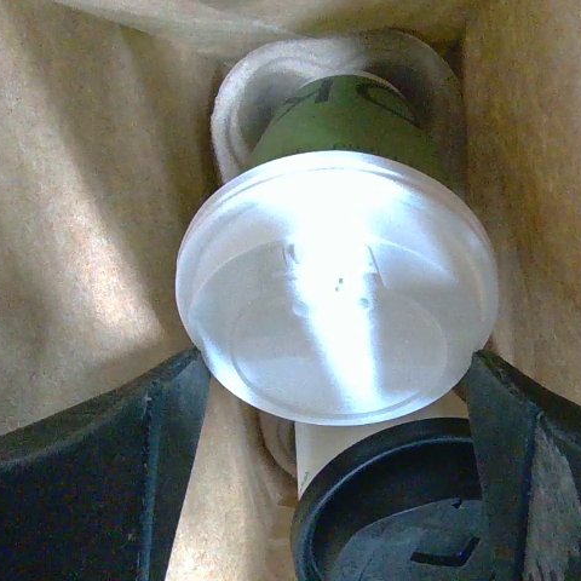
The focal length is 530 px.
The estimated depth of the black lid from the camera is 0.149 m.
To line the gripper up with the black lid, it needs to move 0.015 m right.
